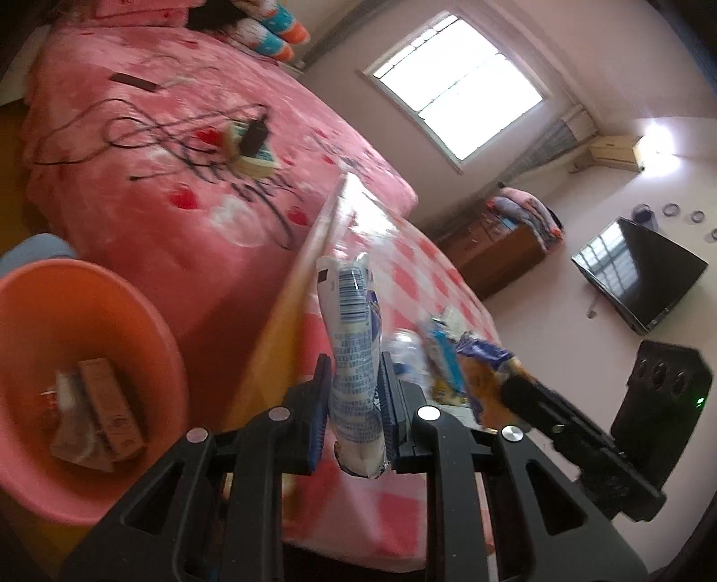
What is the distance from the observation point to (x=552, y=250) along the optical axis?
147.1 centimetres

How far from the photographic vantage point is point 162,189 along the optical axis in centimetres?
27.3

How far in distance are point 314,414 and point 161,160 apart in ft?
1.406

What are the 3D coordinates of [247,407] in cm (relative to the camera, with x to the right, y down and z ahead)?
(-6.4, 6.9, 14.4)

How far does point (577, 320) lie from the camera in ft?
3.065

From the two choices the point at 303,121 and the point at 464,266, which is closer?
the point at 303,121

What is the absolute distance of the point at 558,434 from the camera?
98 mm

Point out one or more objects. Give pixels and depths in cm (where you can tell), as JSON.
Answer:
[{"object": "power strip", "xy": [250, 147], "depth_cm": 43.4}, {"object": "pink bed", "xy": [179, 179], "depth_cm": 30.8}, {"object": "orange basin", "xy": [90, 314]}, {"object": "counter", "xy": [403, 277], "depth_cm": 42.5}]

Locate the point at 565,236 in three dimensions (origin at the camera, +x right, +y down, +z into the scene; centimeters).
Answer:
(144.3, -38.5, 143.9)

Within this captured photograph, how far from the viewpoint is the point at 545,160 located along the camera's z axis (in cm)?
191.7

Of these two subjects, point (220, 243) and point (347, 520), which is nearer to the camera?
point (347, 520)

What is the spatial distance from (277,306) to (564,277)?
1.582 metres

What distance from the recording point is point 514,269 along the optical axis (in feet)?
5.188

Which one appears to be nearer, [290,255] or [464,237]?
[290,255]

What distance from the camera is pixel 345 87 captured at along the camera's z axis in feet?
7.351

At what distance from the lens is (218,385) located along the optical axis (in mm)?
264

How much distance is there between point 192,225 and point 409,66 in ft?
9.785

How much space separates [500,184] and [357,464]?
8.798ft
